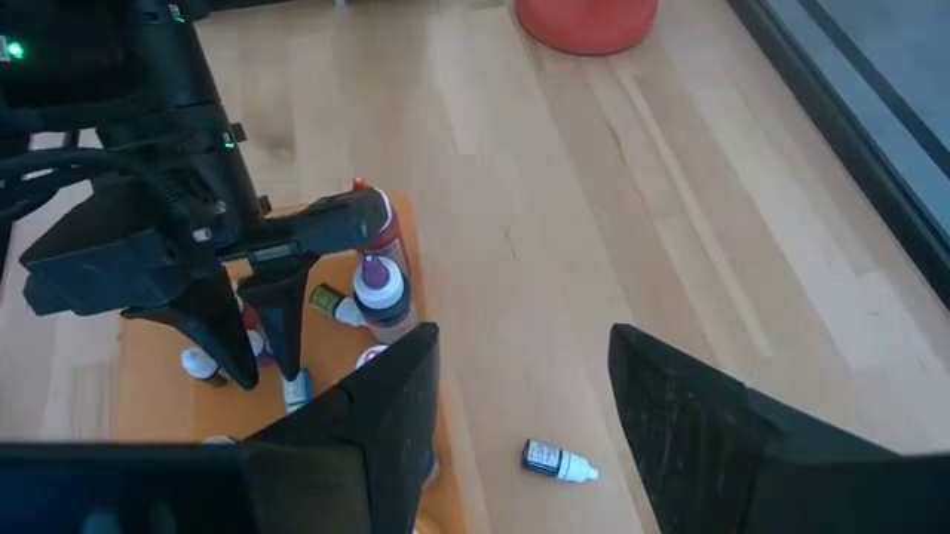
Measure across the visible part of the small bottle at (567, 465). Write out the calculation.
True size ≈ 5.1 cm
Opposite edges: (522, 452), (598, 474)
Size in pixels = sqrt((598 - 522)^2 + (474 - 452)^2) = 79 px
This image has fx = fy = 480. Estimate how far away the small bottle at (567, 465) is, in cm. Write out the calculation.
Distance = focal length * true size / size in pixels = 480 * 5.1 / 79 = 31.0 cm
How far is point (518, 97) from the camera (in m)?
0.458
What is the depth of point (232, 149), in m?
0.236
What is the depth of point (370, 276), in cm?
26.1
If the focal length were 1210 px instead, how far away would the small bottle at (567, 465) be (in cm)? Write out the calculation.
Distance = focal length * true size / size in pixels = 1210 * 5.1 / 79 = 78.1 cm
